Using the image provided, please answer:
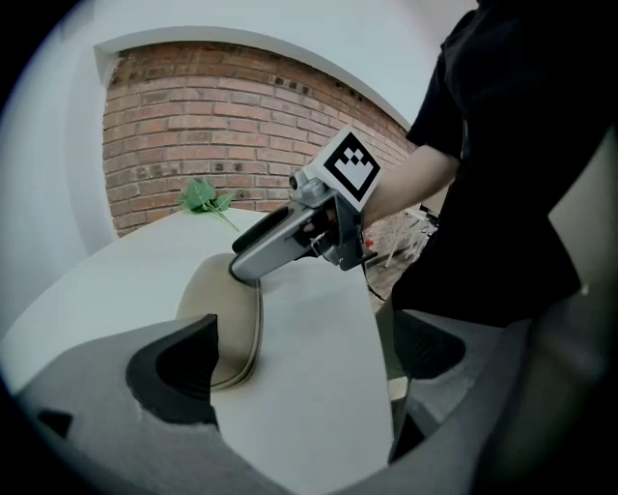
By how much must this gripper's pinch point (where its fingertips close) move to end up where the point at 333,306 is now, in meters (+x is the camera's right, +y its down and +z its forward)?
(0.026, 0.032, 0.080)

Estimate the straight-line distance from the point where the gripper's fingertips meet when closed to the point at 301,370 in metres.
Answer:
0.069

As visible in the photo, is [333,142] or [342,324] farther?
[342,324]

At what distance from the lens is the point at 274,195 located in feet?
2.268

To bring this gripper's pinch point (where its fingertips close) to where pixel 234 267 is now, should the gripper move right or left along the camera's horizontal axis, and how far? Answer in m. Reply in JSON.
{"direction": "left", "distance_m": 0.077}

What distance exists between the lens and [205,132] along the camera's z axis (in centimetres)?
40.6

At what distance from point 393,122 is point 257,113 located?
1.051 meters

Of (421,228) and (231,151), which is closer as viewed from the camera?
(231,151)

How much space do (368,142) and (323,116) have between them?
39.6 cm

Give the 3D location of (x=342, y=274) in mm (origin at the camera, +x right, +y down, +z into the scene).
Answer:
(61, 52, 257)

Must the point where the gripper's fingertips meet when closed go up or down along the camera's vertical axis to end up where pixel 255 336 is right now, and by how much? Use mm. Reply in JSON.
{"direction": "down", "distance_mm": 23}

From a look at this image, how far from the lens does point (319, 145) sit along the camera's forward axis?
0.681 metres

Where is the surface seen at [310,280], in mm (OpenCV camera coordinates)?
(3, 57, 231)

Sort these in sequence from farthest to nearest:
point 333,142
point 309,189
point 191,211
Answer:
1. point 191,211
2. point 309,189
3. point 333,142

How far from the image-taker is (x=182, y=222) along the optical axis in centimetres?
34.8

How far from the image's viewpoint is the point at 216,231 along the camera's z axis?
0.333 metres

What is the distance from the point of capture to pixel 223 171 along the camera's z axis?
0.518m

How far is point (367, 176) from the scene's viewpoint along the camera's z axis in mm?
133

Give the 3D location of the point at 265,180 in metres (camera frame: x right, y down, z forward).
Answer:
(-0.204, -0.305, 0.631)

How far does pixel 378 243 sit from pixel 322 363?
157.4 centimetres

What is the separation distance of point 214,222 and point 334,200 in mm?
387

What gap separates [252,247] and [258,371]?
12.0 cm

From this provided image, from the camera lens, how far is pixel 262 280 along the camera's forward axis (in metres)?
0.215

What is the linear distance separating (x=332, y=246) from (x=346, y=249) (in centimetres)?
1.8

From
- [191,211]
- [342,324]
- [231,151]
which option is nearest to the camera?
[342,324]

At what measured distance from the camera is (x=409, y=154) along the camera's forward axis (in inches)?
44.54

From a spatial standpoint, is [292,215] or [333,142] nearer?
[333,142]
